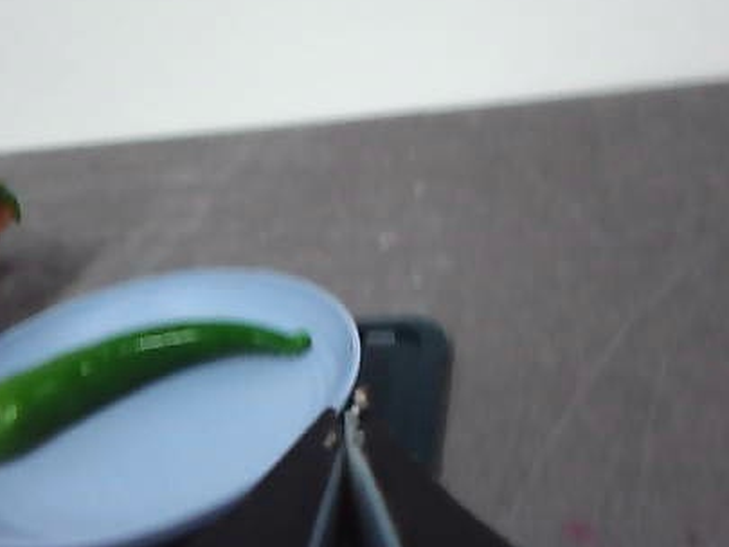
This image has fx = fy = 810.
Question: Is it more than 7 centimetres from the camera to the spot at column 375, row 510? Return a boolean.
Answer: true

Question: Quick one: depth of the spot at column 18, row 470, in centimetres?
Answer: around 35.0 centimetres

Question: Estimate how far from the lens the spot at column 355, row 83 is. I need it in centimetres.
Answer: around 76.6 centimetres

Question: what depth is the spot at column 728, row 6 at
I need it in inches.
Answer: around 27.3 inches

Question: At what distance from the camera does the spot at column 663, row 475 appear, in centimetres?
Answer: around 30.5 centimetres

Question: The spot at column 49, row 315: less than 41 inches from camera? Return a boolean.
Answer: true

